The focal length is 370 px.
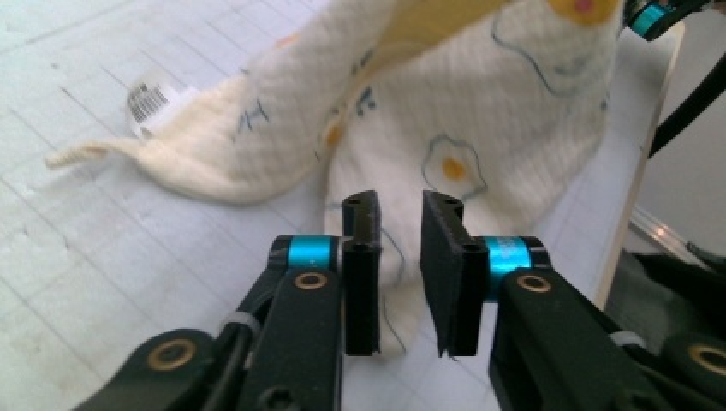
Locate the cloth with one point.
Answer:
[478,110]

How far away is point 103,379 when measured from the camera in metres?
0.114

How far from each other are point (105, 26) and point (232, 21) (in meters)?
0.061

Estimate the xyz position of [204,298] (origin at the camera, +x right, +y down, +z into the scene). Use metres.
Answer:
(-0.057, 0.033, 0.132)

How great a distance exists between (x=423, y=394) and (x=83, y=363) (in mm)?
113

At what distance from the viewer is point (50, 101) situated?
15.5 centimetres

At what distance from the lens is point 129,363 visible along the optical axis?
0.053 metres

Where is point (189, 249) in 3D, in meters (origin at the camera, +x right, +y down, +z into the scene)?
(-0.066, 0.017, 0.140)

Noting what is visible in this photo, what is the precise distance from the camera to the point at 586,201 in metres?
0.207

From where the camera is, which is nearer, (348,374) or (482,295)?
(482,295)

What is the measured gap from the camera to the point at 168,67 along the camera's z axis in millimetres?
179

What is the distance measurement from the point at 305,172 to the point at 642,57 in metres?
0.313

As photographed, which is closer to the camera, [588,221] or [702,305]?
[588,221]

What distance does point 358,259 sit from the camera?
0.075m

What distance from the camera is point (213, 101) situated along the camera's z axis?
0.175m

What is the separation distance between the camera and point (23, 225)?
0.130m

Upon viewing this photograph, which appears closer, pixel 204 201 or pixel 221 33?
pixel 204 201
